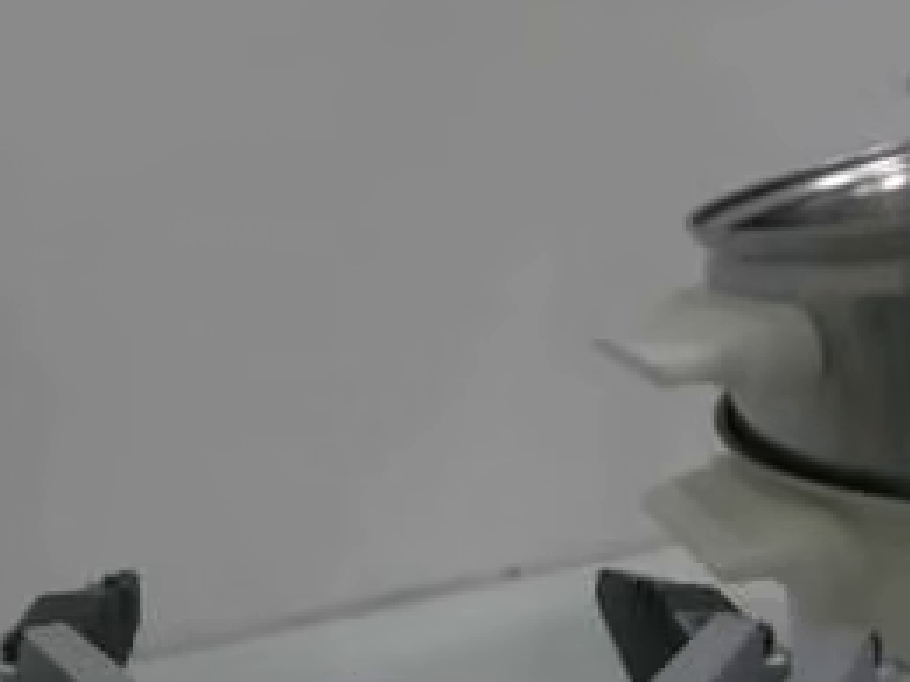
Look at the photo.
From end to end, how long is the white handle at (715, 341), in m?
It's 0.065m long.
